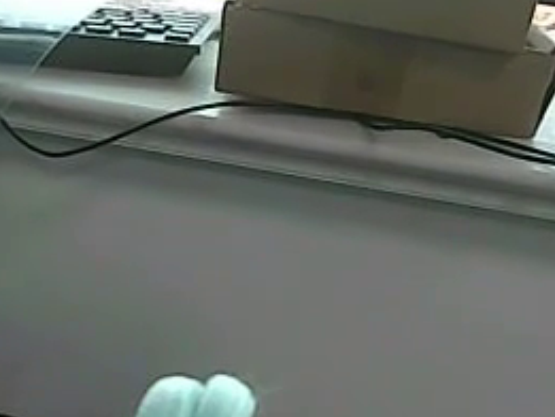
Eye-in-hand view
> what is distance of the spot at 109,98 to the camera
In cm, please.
Close to 55.8 centimeters.
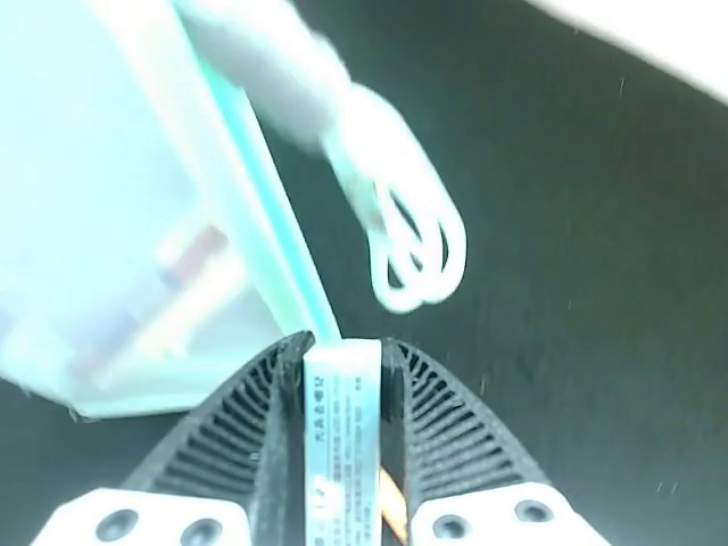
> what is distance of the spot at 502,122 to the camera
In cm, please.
Close to 35.2 centimeters.
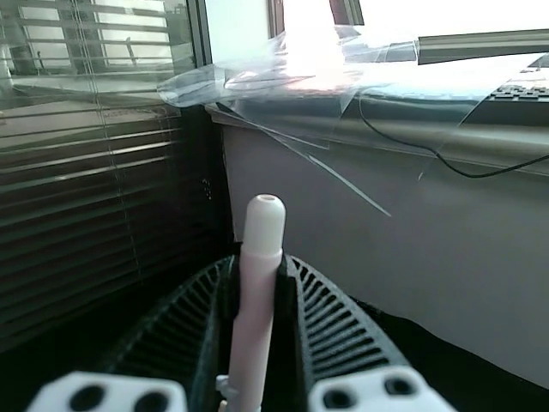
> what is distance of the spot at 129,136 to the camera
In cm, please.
Close to 63.6 centimeters.
